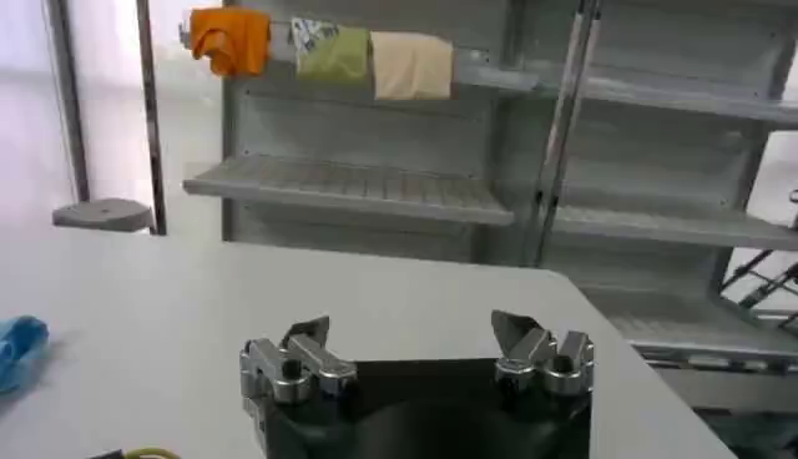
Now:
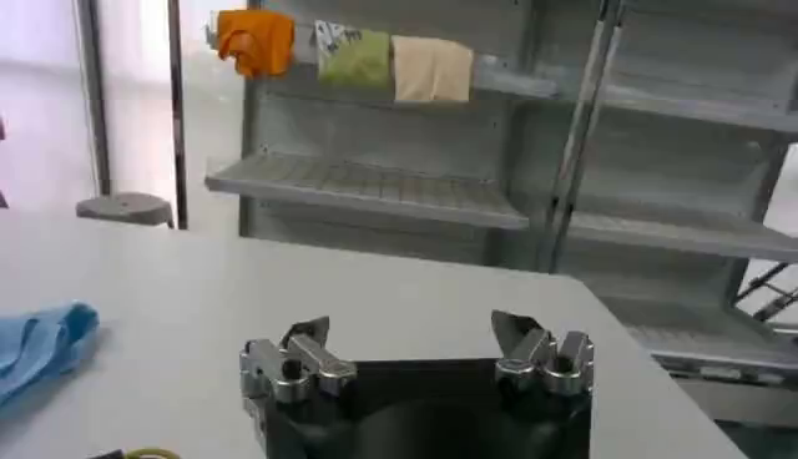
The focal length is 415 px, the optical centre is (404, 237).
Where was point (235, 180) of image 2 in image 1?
[212, 182]
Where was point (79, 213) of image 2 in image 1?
[54, 222]
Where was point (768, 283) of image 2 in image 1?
[753, 271]
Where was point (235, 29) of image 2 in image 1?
[209, 27]
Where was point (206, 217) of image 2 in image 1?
[187, 221]
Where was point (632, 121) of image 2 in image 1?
[615, 113]
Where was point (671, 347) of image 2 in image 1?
[658, 337]
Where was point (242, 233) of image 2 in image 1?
[225, 237]
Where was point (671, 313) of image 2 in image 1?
[658, 304]
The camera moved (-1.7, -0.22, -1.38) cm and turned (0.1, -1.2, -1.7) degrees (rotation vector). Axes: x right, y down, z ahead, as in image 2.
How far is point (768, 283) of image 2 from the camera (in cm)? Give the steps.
In image 1: (753, 271)
Lens distortion: small
Without the rotation = (753, 271) rotated by (-0.1, 1.2, 1.7) degrees = (767, 283)
Shift in x = 767 − 768 = -1 px, too small to triangulate
Depth ≈ 164.3 cm
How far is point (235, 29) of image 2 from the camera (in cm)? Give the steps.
In image 1: (209, 27)
Lens distortion: small
Without the rotation = (209, 27) rotated by (-0.1, 1.2, 1.7) degrees = (226, 24)
Shift in x = 226 − 235 = -9 px, too small to triangulate
Depth ≈ 99.3 cm
